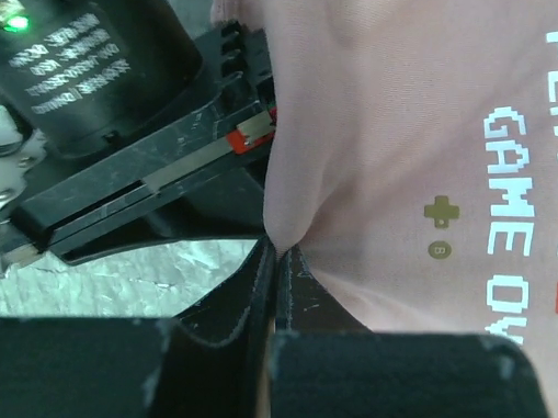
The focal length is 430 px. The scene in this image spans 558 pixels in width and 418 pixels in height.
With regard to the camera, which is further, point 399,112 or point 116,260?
point 116,260

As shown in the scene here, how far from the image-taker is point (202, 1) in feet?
0.62

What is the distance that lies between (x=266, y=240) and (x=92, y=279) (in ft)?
0.49

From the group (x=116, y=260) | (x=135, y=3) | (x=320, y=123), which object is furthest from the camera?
(x=116, y=260)

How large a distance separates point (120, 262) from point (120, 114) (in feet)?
0.45

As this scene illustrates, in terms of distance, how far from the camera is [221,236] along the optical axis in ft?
0.55

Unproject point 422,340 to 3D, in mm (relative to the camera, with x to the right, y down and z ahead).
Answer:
(11, 10, 33)

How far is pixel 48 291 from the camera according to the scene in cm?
25.7

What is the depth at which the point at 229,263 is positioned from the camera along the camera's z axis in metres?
0.22

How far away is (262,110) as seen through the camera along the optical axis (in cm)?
12.0

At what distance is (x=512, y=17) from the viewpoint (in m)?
0.15

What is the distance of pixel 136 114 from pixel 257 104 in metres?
0.04

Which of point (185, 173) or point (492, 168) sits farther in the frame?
point (492, 168)

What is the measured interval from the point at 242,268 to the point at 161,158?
0.04 meters

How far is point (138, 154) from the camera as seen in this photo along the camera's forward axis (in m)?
0.12

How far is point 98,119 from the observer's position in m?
0.12

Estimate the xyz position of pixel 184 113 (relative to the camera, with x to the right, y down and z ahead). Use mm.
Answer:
(-26, -26, 118)

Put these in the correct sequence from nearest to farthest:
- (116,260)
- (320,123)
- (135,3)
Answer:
(135,3) < (320,123) < (116,260)

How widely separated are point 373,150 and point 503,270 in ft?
0.22

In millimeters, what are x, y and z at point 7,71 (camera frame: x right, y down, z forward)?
(-71, -36, 113)

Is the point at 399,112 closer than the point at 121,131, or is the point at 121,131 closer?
the point at 121,131

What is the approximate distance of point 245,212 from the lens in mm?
163

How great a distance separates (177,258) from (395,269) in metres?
0.12
